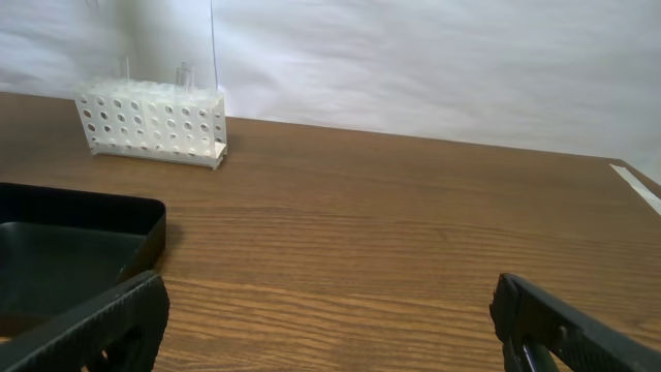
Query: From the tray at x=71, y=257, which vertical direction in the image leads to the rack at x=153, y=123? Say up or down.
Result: Up
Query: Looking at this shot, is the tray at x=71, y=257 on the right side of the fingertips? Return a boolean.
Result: False
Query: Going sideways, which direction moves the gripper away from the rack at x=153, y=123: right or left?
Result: Right
